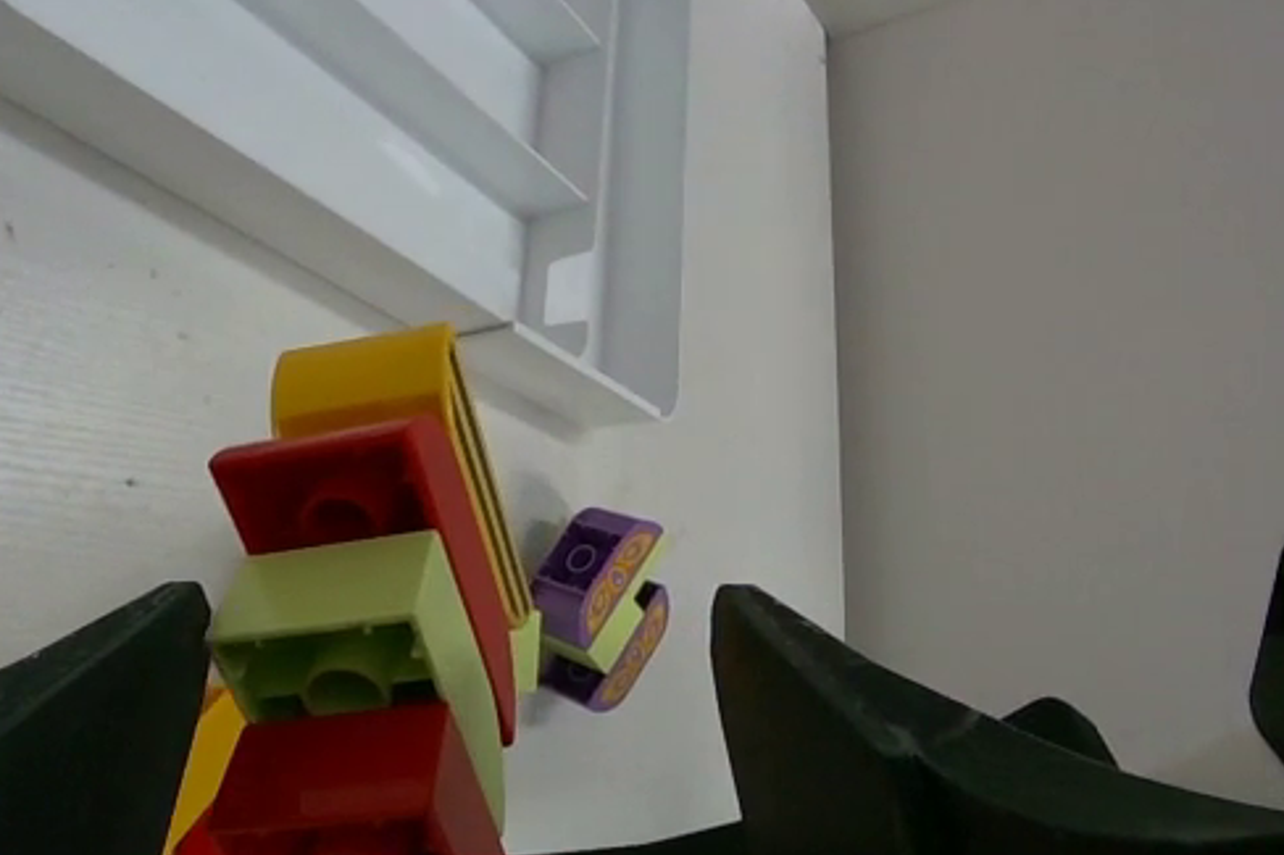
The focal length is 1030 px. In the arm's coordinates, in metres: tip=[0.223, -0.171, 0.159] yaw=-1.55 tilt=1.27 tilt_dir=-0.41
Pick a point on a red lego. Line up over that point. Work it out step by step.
Red lego: pixel (353, 827)
Going straight down, the gripper lands at: (453, 606)
Offset right in the image ≈ -0.018 m
Offset up in the image ≈ -0.030 m
Image right, in the arm's axes = (cos(yaw), sin(yaw)) = (cos(-1.55), sin(-1.55)) = (0.021, -1.000)
Image up, in the arm's axes = (-sin(yaw), cos(yaw)) = (1.000, 0.021)
Move = offset right × image right + offset up × image up = -0.018 × (0.021, -1.000) + (-0.030) × (1.000, 0.021) = (-0.030, 0.017) m
Target = tip + move = (0.223, -0.171) + (-0.030, 0.017) = (0.193, -0.154) m
Length of the move = √((-0.030)² + 0.017²) = 0.034 m
Lined up already (within 0.02 m)? 0.034 ≥ 0.02, so no
